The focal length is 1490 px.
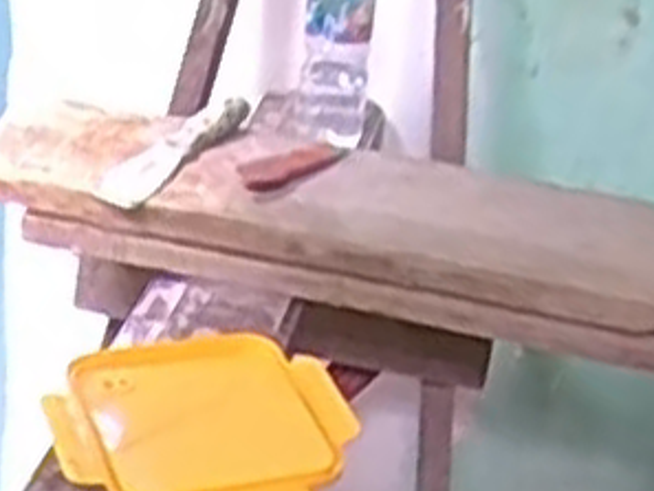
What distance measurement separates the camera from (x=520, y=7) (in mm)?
1633

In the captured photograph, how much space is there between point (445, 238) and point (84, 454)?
0.365m

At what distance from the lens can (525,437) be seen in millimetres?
1736

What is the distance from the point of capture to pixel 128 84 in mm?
1673

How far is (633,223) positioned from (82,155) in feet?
1.547

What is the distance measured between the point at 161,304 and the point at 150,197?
3.47 inches

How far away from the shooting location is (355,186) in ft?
4.122

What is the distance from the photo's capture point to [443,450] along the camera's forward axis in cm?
153.9

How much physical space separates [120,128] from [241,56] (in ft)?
1.117

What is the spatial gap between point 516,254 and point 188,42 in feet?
1.646

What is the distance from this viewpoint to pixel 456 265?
1.177 meters

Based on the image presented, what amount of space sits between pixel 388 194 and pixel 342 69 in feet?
0.734

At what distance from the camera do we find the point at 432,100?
1.596 m

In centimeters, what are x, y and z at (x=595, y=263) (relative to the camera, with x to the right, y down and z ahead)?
(21.8, 1.4, 122.3)

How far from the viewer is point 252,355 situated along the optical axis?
43.23 inches

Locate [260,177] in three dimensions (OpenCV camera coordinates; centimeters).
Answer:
(-5.5, -5.7, 124.8)

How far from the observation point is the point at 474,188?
1290mm

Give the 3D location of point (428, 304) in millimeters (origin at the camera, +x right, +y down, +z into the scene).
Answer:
(81, 48, 1197)
